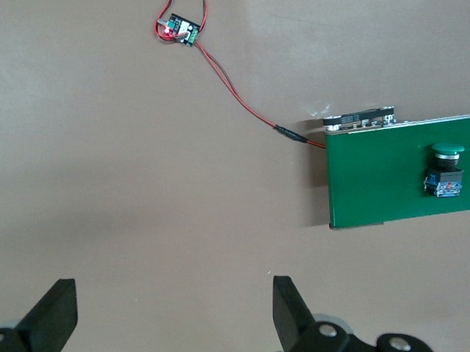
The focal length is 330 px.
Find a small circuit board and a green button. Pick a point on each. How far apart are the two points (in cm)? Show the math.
Small circuit board: at (179, 26), depth ≈ 51.5 cm
Green button: at (446, 148), depth ≈ 48.8 cm
Offset in the image plane ≈ 44.0 cm
Depth offset = 51.5 − 48.8 = 2.7 cm
Straight-line distance = √(offset in the image plane² + depth offset²) = √(44.0² + 2.7²) = 44.1 cm
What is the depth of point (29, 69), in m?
0.532
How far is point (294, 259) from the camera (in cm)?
60.5
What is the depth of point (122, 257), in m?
0.597
